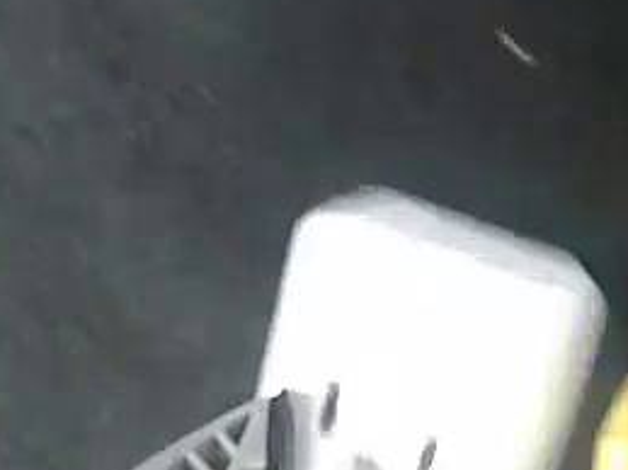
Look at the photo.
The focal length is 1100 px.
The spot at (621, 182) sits 11.9 cm from the camera.
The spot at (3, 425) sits 13.2 cm from the camera.
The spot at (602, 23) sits 11.5 cm from the camera.
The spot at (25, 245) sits 12.5 cm from the camera.
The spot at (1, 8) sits 11.8 cm from the camera.
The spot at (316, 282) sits 12.1 cm from the camera.
